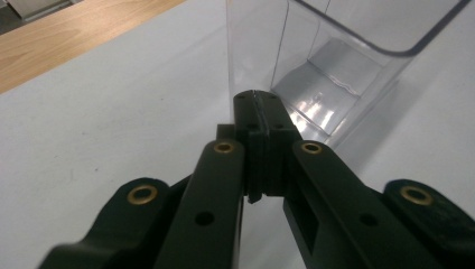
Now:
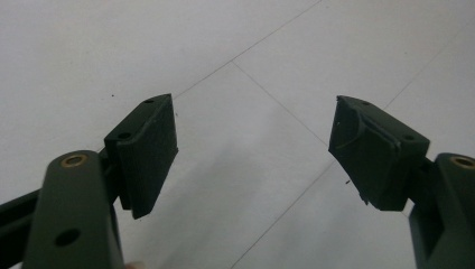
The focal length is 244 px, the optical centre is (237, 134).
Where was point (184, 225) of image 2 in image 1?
out of view
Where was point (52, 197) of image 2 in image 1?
on the gripper
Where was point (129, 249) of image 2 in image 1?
out of view
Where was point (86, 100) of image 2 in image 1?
out of view
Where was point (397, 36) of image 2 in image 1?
out of view
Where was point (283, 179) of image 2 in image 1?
out of view
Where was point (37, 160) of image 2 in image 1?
out of view
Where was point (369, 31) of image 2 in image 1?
out of view
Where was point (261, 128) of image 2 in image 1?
out of view
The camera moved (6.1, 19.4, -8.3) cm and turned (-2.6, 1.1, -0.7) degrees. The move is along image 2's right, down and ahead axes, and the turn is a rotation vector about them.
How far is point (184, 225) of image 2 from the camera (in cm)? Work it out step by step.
Same point in image 1: out of view, so can't triangulate
Estimated depth ~ 12.2 cm
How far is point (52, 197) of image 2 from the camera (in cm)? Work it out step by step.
Same point in image 1: it moves with the camera, so can't triangulate
Estimated depth ~ 5.8 cm
